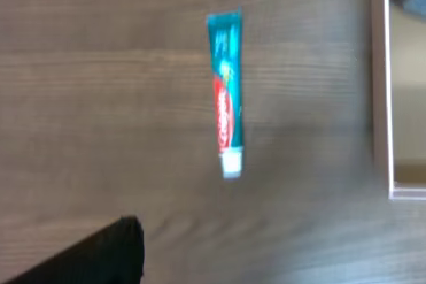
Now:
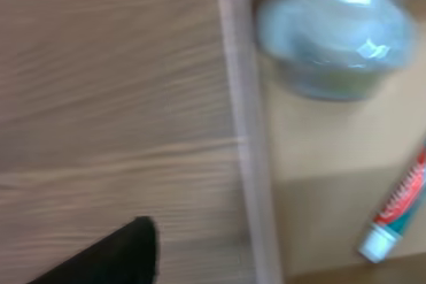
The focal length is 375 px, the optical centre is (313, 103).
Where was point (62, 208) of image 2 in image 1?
[201, 85]
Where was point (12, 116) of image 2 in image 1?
[161, 4]
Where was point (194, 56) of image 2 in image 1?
out of view
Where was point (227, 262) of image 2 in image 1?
[330, 144]
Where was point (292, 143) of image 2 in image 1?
[395, 53]
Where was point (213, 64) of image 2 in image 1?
out of view
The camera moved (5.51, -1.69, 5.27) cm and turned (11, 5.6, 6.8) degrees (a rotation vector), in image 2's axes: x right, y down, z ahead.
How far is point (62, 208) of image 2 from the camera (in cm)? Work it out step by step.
In image 1: (201, 85)
Lens distortion: small
Without the rotation = (201, 85) rotated by (-11, -5.6, -6.8) degrees = (161, 174)
Parallax in x = 161 - 62 = 99 px
Pixels from centre = 161 - 313 = -152 px
Depth = (focal length * move right - pixels from centre * move ahead) / parallax = (375 * 5.51 - (-152) * 5.27) / 99 = (2066.25 - (-801.04)) / 99 = 2867.29 / 99 = 29.0 cm
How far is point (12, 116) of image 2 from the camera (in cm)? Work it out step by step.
In image 1: (161, 4)
Lens distortion: too large to triangulate
Estimated depth ≈ 29.2 cm
